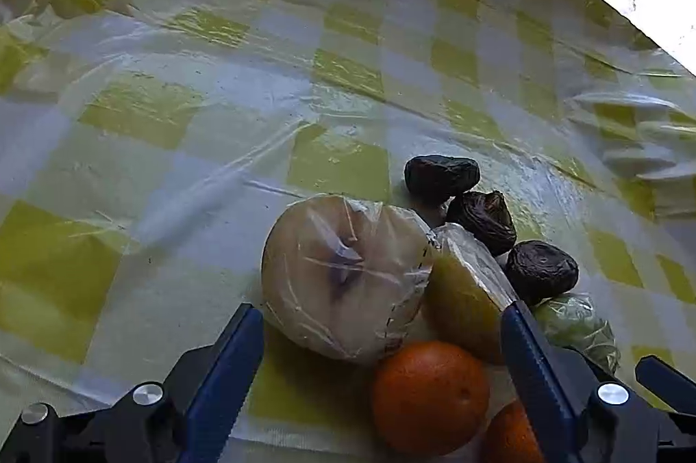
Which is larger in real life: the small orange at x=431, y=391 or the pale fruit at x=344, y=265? The pale fruit.
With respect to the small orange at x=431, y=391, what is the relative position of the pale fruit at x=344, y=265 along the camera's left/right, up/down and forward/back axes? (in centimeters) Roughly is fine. Left: 3 cm, up: 4 cm and forward: 2 cm.
